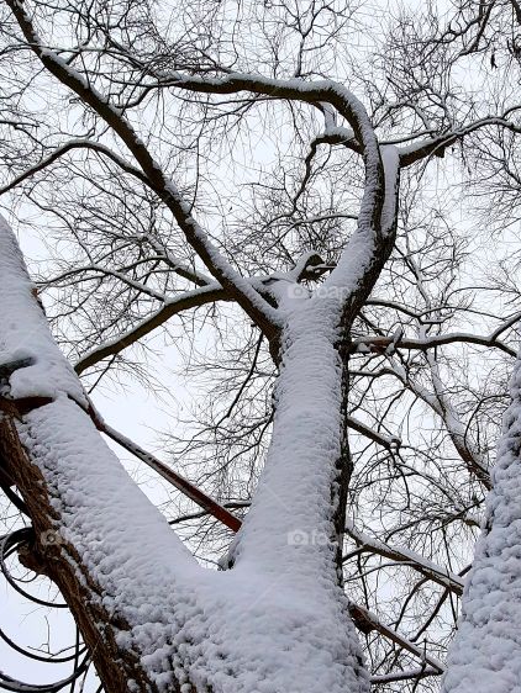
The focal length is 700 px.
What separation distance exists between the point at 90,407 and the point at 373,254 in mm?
1468

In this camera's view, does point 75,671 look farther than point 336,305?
No

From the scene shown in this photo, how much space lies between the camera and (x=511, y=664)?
1.04m

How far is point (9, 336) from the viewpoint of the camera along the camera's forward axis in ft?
7.50

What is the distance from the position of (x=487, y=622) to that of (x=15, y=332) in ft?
5.66

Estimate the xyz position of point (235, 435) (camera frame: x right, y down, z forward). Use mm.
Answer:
(-172, 660, 4870)

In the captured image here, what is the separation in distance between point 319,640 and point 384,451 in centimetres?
337

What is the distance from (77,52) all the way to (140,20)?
40 cm

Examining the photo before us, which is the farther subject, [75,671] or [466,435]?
[466,435]

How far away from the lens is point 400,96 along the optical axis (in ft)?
15.6

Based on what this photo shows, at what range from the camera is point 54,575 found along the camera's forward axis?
5.91ft

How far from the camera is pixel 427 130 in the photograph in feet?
15.4

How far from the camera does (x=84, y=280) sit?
4373 millimetres

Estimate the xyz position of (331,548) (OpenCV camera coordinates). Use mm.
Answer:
(187, 537, 1760)

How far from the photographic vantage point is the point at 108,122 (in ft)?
9.65

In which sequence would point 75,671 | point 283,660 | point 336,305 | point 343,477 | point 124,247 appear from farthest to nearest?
point 124,247, point 336,305, point 343,477, point 75,671, point 283,660

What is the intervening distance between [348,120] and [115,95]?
3.69 feet

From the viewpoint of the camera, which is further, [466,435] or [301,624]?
[466,435]

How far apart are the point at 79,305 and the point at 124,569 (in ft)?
10.1

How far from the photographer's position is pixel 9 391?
82.7 inches

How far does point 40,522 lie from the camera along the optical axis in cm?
185

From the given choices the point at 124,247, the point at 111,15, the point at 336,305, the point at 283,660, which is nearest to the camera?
the point at 283,660

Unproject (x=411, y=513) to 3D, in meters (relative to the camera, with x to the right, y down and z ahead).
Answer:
(1.05, 1.18, 4.65)
